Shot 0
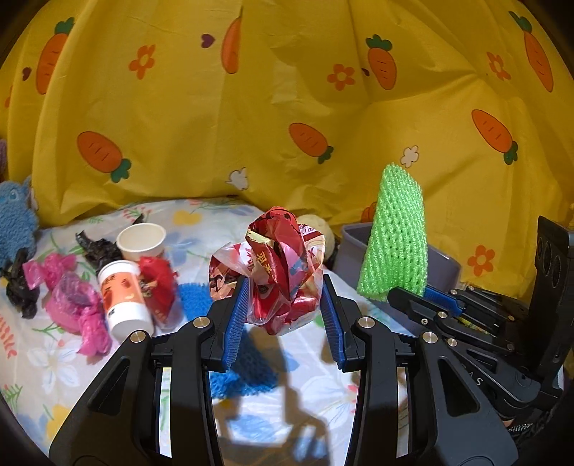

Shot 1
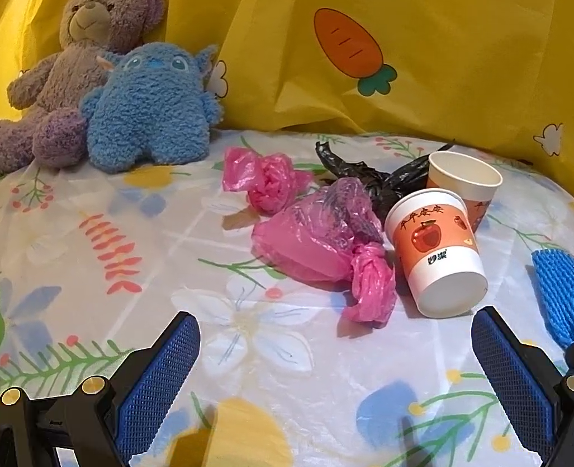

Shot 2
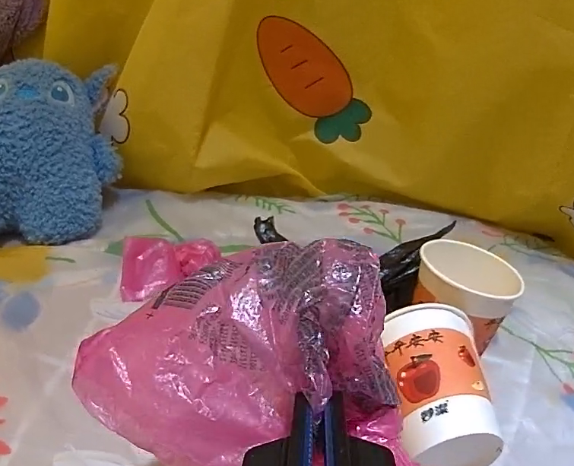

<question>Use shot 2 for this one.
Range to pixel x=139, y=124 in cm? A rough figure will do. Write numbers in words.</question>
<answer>Forty-two centimetres</answer>
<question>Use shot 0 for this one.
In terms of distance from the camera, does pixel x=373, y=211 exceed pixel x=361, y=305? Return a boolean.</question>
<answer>True</answer>
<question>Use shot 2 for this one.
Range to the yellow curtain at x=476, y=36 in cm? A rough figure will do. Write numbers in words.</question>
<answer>Forty-one centimetres</answer>
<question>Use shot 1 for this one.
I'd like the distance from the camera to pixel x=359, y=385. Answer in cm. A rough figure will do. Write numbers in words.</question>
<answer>Eighteen centimetres</answer>
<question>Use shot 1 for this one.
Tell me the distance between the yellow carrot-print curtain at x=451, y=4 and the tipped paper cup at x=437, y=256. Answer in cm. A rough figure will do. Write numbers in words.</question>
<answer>Thirty-nine centimetres</answer>
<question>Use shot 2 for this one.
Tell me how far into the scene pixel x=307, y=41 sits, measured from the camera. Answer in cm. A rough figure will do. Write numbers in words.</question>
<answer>Forty-seven centimetres</answer>
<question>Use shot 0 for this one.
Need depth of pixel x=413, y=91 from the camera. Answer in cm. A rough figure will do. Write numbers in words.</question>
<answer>Forty-four centimetres</answer>
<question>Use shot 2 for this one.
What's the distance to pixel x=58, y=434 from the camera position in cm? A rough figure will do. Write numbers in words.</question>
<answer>Twenty centimetres</answer>
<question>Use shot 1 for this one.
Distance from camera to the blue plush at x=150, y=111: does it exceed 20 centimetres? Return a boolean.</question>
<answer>True</answer>
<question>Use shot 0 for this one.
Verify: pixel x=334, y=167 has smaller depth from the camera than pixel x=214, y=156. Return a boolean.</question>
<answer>False</answer>
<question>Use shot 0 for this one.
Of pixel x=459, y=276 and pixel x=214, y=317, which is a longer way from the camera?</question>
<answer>Pixel x=459, y=276</answer>
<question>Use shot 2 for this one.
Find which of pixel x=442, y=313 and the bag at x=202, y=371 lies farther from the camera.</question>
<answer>Pixel x=442, y=313</answer>
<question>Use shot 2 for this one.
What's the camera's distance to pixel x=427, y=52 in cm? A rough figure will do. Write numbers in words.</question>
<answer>Forty-four centimetres</answer>
